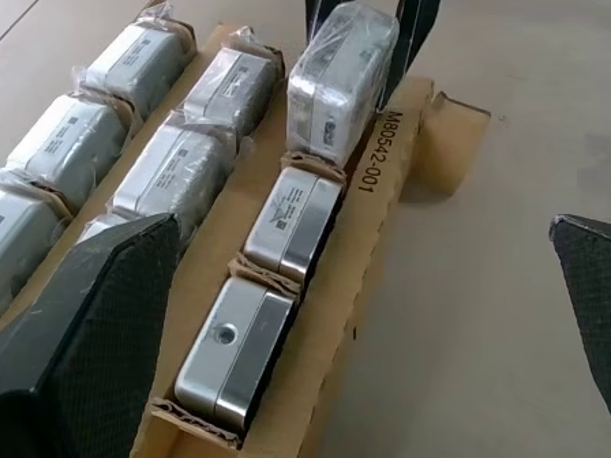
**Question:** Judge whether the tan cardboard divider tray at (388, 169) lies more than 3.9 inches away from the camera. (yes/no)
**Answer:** Yes

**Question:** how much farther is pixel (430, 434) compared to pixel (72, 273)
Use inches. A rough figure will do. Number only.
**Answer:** 4

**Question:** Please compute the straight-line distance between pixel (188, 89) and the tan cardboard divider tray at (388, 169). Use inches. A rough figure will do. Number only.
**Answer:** 4

